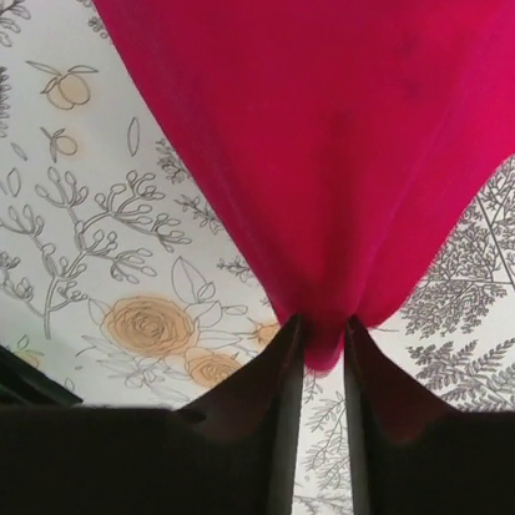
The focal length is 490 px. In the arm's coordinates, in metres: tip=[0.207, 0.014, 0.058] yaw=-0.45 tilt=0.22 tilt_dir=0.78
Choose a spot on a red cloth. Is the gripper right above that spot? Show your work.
Red cloth: at (341, 94)
Spot straight below the gripper: (317, 277)
Error right in the image ≈ 0.009 m
Error up in the image ≈ 0.053 m
Image right, in the arm's axes = (cos(yaw), sin(yaw)) = (cos(-0.45), sin(-0.45)) = (0.900, -0.435)
Image up, in the arm's axes = (-sin(yaw), cos(yaw)) = (0.435, 0.900)
Move = error right · image right + error up · image up = 0.009 · (0.900, -0.435) + 0.053 · (0.435, 0.900) = (0.031, 0.044) m
Goal = tip + move = (0.207, 0.014) + (0.031, 0.044) = (0.238, 0.058) m
Length of the move = √(0.031² + 0.044²) = 0.054 m
Lined up (within 0.02 m)? 0.054 ≥ 0.02, so no
